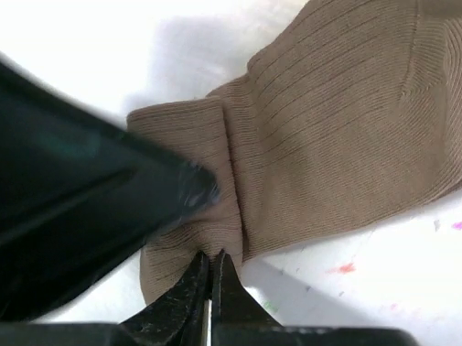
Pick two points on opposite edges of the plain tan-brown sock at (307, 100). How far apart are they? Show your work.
Physical size ≈ 8.1 cm
Opposite edges: (283, 31), (353, 228)
Size in pixels = √((353 − 283)² + (228 − 31)²) = 209 px
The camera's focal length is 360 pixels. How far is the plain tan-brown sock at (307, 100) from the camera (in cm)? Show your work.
Depth = focal length × physical size ÷ size in pixels = 360 × 8.1 ÷ 209 = 14.0 cm
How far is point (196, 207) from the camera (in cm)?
12.7
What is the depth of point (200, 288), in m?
0.104
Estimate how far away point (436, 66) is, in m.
0.115
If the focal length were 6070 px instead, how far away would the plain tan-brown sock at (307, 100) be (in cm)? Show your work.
Depth = focal length × physical size ÷ size in pixels = 6070 × 8.1 ÷ 209 = 235.2 cm
